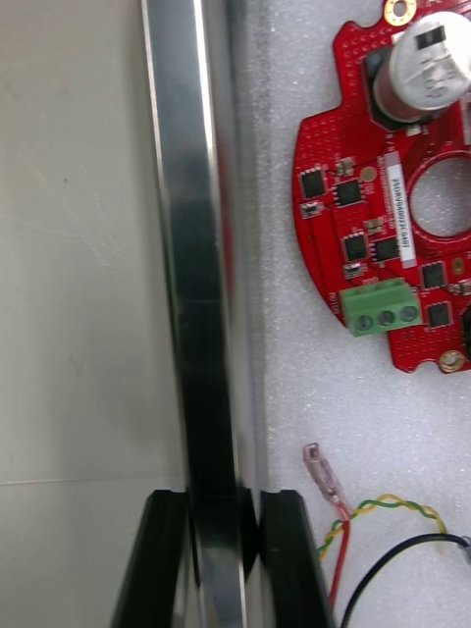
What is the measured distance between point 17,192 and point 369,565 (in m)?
0.15

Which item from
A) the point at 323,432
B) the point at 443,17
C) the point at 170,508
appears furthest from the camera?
the point at 323,432

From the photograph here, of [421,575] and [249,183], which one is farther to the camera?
[421,575]

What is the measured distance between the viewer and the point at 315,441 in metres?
0.11

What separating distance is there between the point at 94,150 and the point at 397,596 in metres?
0.16

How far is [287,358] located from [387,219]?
0.04 metres

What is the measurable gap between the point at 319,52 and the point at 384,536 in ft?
0.45

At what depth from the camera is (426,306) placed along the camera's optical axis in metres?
0.10

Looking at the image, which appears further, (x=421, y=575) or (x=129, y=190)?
(x=421, y=575)

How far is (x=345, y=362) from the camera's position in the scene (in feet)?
0.35

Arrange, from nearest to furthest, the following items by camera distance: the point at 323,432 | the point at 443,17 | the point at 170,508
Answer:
the point at 443,17 < the point at 170,508 < the point at 323,432

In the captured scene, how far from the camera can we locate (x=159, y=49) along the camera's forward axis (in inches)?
2.79

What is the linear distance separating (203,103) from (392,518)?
0.13 m

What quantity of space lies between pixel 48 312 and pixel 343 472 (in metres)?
0.10

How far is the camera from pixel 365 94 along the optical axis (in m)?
0.09

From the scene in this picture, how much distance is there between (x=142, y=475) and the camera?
12.2cm

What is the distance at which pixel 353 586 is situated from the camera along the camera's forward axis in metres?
0.12

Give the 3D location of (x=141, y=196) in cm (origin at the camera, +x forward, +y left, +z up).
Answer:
(10.2, 2.3, 3.1)

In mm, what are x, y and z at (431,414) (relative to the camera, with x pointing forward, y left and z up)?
(112, -59, -29)

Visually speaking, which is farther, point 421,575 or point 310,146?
point 421,575

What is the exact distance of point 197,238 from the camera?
77mm

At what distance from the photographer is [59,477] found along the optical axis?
12.1 centimetres

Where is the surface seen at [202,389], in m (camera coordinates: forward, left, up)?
(0.084, 0.005, -0.016)
